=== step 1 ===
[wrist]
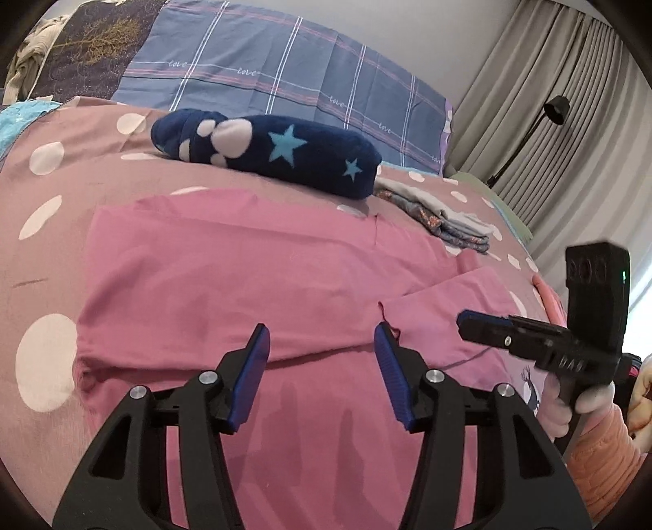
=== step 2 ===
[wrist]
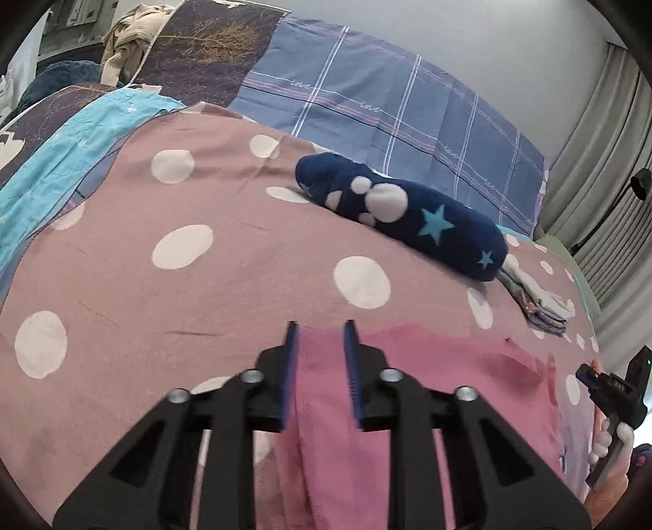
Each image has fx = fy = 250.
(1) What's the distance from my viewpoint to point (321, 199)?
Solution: Roughly 388 mm.
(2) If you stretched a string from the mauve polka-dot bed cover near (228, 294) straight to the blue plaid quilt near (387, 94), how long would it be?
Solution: About 868 mm apart.
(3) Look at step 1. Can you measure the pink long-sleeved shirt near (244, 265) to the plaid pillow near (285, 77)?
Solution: About 818 mm.
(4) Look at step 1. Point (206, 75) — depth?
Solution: I'd say 567 mm.
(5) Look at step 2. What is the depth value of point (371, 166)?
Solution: Point (371, 166) sits about 755 mm away.
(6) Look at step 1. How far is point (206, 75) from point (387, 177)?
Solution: It's about 698 mm.
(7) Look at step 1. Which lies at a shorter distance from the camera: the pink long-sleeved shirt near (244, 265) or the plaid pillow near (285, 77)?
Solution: The pink long-sleeved shirt sits closer.
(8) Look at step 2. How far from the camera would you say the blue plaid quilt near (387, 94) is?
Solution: The depth is 717 mm.
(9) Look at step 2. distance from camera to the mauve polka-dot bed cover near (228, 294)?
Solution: Looks like 203 mm.
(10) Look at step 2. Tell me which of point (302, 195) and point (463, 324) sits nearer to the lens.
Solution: The nearer one is point (463, 324).
